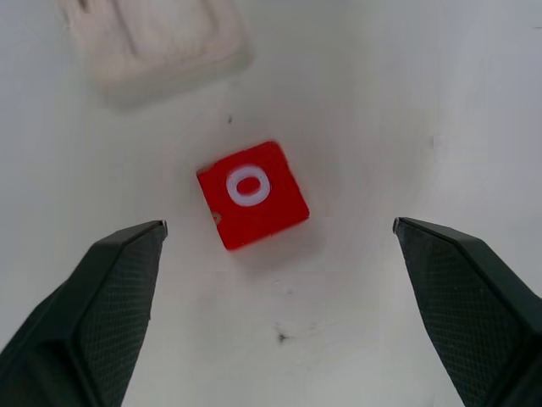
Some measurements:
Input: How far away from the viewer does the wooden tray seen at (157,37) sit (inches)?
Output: 6.0 in.
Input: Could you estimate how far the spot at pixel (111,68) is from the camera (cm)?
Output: 14.8 cm.
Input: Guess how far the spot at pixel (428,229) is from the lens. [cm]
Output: 8.6 cm.
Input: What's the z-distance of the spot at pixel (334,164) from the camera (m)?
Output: 0.156 m.
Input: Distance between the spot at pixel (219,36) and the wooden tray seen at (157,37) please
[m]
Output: 0.029 m.
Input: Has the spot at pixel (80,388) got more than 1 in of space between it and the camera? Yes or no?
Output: Yes.
